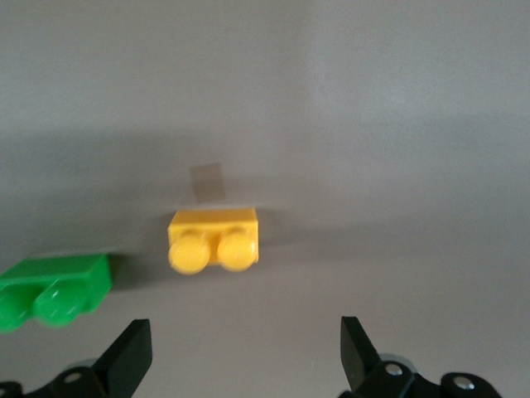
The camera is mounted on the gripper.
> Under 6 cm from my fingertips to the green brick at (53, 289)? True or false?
false
